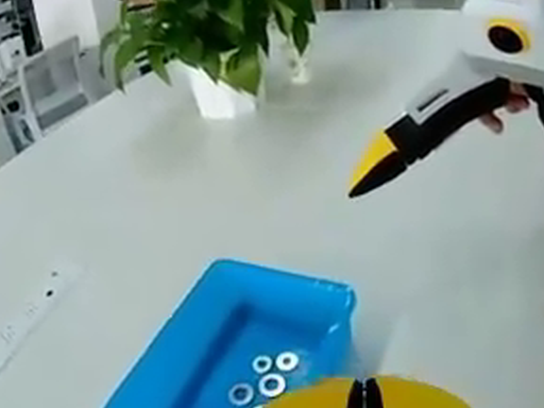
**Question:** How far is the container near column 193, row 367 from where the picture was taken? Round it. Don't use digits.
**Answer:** Twenty-nine centimetres

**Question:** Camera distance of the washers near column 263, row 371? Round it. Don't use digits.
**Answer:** Twenty-eight centimetres

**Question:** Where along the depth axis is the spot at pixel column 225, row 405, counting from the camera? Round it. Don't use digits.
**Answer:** Twenty-seven centimetres

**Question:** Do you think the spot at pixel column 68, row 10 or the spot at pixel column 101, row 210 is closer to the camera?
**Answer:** The spot at pixel column 101, row 210

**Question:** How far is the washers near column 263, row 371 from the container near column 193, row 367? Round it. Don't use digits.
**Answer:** Six centimetres

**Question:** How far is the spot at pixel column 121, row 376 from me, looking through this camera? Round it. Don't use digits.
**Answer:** Thirty-one centimetres

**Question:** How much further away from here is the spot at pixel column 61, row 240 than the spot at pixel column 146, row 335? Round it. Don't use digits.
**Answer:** Sixteen centimetres

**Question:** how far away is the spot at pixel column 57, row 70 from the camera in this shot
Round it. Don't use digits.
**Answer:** Two hundred seventeen centimetres

